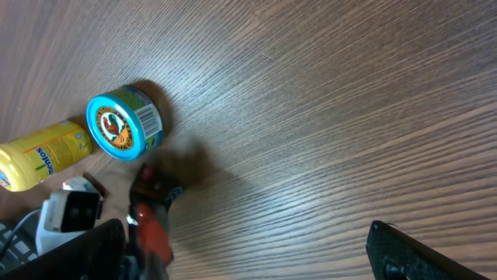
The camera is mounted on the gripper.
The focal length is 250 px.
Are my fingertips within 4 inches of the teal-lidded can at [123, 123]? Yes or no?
no
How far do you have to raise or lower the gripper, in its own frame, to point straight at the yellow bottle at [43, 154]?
2.4 inches down
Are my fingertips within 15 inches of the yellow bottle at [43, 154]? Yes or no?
yes
